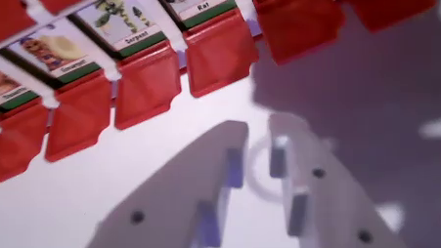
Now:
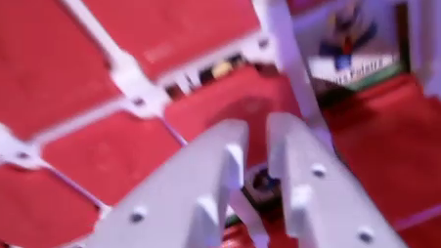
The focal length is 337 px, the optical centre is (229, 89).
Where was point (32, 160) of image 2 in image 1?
out of view
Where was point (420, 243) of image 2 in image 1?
out of view
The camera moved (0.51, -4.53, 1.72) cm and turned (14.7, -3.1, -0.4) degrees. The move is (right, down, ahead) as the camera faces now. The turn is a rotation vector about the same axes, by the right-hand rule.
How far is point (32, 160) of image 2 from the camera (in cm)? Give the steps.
Same point in image 1: out of view, so can't triangulate
Depth by eye ≈ 8.0 cm
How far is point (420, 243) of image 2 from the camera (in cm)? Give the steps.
Same point in image 1: out of view, so can't triangulate
Depth by eye ≈ 9.9 cm
